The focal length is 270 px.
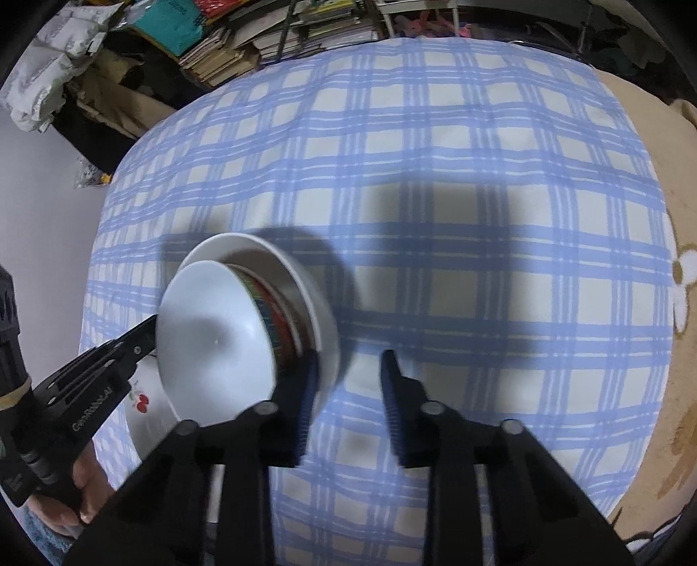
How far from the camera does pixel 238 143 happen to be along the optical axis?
0.228 metres

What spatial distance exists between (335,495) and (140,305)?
28.8 cm

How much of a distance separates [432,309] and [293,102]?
22.7 centimetres

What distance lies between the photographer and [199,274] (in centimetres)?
14.1

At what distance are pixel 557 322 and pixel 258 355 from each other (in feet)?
0.631

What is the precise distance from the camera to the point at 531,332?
128 millimetres

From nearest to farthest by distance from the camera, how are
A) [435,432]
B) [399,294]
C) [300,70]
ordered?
[435,432] < [399,294] < [300,70]

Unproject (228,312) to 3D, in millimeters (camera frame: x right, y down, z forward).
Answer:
(-80, 16, 167)

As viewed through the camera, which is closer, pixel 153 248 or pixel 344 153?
pixel 344 153

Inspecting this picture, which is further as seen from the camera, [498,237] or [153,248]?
[153,248]

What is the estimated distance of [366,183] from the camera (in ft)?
0.575

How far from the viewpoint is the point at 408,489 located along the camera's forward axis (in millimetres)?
142

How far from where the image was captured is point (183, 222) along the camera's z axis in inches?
9.19

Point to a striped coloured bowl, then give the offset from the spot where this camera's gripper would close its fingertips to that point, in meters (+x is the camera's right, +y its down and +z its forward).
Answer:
(272, 314), offset (-0.035, -0.025, -0.012)

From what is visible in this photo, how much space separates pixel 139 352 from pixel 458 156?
0.248 meters

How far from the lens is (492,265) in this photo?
0.141 m

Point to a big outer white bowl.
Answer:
[261, 248]

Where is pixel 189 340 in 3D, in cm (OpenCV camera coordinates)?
(-10.9, 3.6, 16.0)

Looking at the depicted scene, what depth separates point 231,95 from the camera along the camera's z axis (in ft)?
0.809

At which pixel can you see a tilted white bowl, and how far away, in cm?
(209, 335), 16.7 cm

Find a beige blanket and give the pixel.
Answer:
(679, 304)
